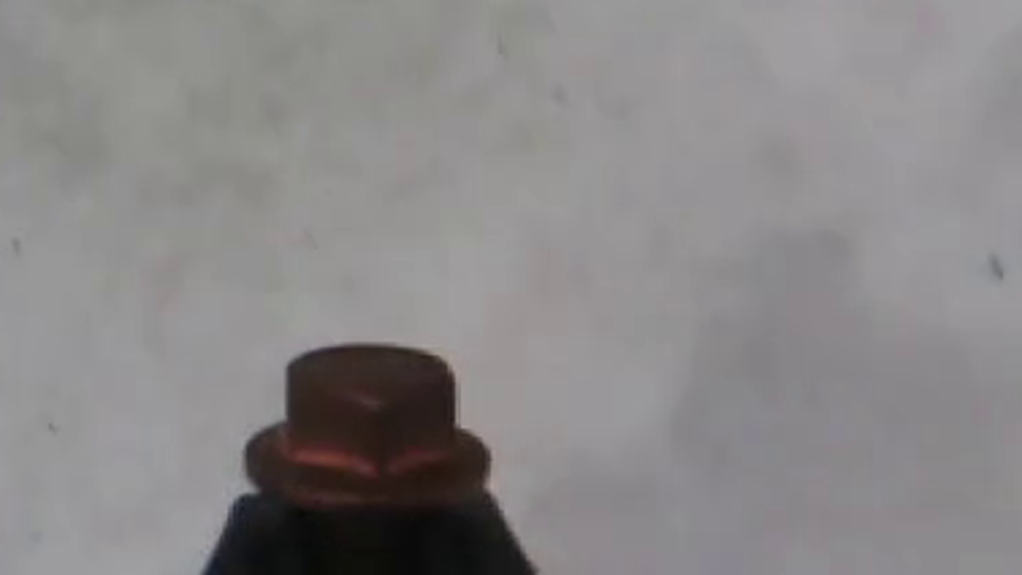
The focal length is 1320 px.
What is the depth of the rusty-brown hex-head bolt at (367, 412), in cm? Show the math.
Real span ≈ 1.3 cm
Endpoints: (367, 345), (367, 505)
Apparent span = 505 − 345 = 160 px
Depth = focal length × real span / apparent span = 1320 × 1.3 / 160 = 10.7 cm
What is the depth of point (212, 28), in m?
0.230
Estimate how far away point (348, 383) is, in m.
0.100
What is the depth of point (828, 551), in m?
0.216
